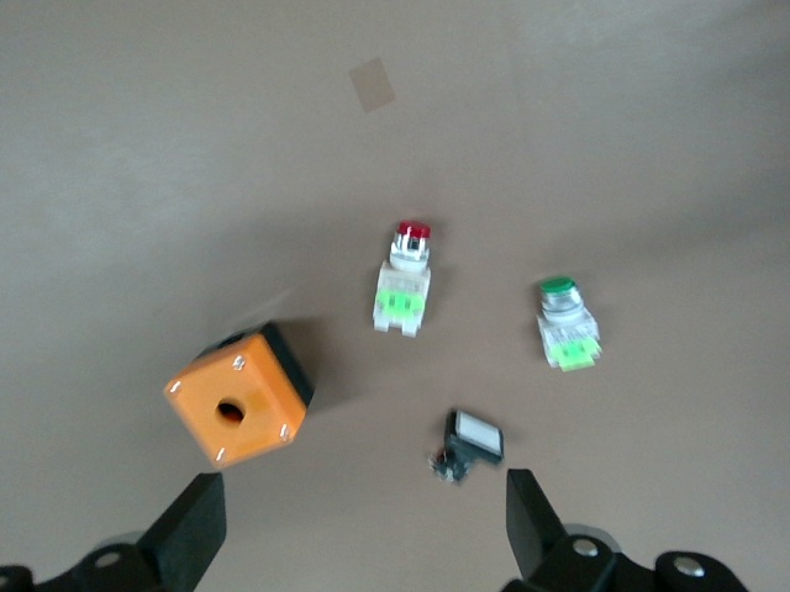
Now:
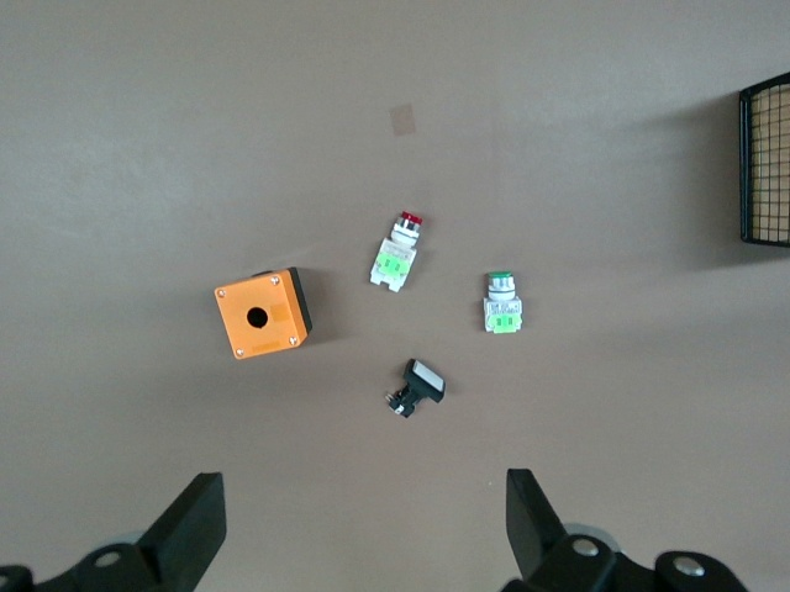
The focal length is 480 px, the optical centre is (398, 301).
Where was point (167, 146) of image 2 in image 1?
[61, 194]
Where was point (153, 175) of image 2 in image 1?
[57, 237]
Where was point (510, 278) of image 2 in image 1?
[572, 288]
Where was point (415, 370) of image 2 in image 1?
[459, 430]
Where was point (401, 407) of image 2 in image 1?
[450, 475]
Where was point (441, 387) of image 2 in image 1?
[498, 446]
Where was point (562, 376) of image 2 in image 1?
[663, 398]
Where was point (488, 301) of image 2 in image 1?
[545, 325]
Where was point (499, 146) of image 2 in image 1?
[526, 93]
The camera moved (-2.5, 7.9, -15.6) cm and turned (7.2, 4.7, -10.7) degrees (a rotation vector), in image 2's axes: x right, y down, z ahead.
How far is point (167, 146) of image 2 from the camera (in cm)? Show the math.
Match in image 1: (61, 194)
Lens distortion: small
With the camera's turn undone = (61, 194) rotated by (-7.2, -4.7, 10.7) degrees = (31, 185)
Shift in x = 31 - 167 = -136 px
Pixels from centre = 31 - 398 = -367 px
Depth = (focal length · move right - pixels from centre · move ahead) / shift = (480 · (-2.5) - (-367) · (-15.6)) / (-136) = (-1200 - 5725.2) / (-136) = -6925.2 / (-136) = 50.9 cm
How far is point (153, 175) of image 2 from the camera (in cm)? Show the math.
Match in image 1: (57, 237)
Lens distortion: small
With the camera's turn undone = (57, 237) rotated by (-7.2, -4.7, 10.7) degrees = (14, 227)
Shift in x = 14 - 153 = -139 px
Pixels from centre = 14 - 398 = -384 px
Depth = (focal length · move right - pixels from centre · move ahead) / shift = (480 · (-2.5) - (-384) · (-15.6)) / (-139) = (-1200 - 5990.4) / (-139) = -7190.4 / (-139) = 51.7 cm
